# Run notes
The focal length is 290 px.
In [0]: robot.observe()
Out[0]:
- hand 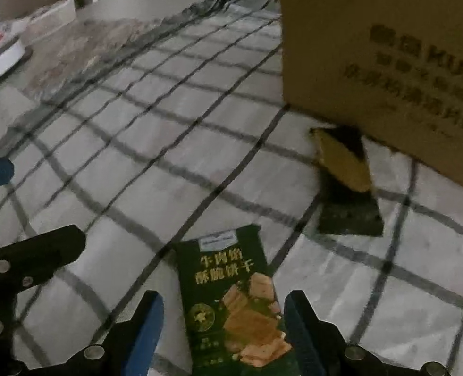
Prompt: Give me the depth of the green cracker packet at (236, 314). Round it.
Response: 13 cm

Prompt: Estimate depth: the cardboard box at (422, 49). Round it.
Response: 13 cm

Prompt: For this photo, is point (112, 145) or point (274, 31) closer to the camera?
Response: point (112, 145)

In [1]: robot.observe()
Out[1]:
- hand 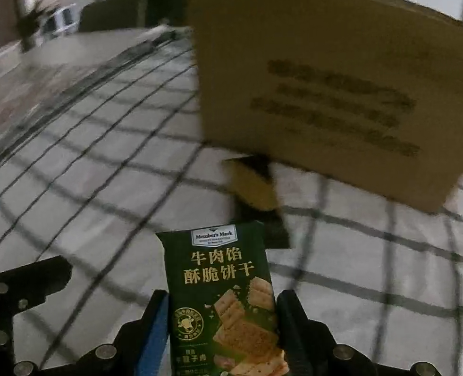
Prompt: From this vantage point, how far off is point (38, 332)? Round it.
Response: 14 cm

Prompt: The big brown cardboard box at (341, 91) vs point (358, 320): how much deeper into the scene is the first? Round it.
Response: 3 cm

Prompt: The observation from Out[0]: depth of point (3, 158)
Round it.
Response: 14 cm

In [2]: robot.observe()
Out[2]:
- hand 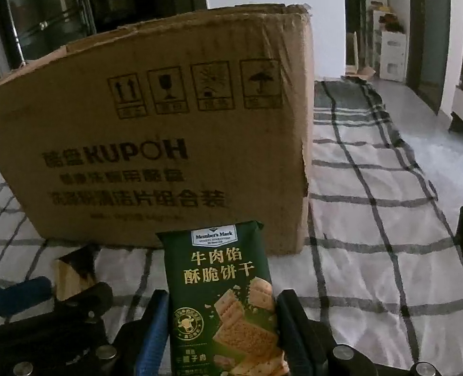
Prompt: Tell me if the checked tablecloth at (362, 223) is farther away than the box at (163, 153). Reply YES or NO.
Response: YES

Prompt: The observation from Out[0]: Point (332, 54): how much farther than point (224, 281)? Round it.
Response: 4 cm

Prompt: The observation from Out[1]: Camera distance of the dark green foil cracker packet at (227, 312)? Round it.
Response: 10 cm

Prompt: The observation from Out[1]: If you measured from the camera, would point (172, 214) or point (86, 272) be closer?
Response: point (86, 272)

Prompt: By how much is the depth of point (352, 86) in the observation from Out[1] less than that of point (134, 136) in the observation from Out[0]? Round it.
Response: 7 cm

